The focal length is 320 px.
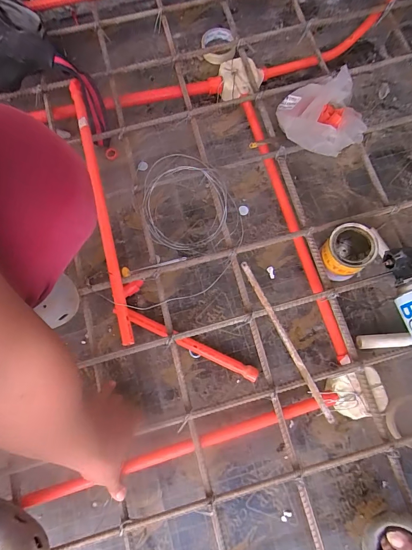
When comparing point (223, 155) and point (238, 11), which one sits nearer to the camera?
point (223, 155)

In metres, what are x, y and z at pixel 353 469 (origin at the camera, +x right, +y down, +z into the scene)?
(0.269, 0.354, 0.579)

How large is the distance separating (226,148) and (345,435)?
661mm

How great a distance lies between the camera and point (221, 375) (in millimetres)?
625

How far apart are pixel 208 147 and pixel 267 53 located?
1.048 ft

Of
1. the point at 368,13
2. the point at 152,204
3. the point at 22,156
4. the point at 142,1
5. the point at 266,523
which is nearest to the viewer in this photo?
the point at 22,156

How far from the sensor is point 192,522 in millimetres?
563

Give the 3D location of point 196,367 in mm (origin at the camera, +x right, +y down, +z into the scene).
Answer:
(-18, 184, 628)

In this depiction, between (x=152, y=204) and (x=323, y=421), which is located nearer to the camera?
(x=323, y=421)

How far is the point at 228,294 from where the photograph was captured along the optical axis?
2.169ft

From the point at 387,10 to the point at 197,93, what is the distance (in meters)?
0.51

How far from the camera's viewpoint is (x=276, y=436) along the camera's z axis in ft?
1.95

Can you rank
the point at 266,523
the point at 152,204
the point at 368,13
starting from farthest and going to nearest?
the point at 368,13 → the point at 152,204 → the point at 266,523

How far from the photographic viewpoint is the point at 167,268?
616mm

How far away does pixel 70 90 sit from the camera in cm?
69.4

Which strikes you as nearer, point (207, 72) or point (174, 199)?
point (174, 199)

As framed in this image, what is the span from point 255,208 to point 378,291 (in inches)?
12.25

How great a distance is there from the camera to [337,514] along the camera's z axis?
1.822 feet

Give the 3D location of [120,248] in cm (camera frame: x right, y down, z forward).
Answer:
(-18.8, -5.8, 69.6)

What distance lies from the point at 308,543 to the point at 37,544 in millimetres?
434

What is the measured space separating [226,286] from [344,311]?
0.25 metres

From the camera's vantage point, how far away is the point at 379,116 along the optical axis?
2.550 ft

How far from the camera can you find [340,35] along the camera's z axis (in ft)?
2.78
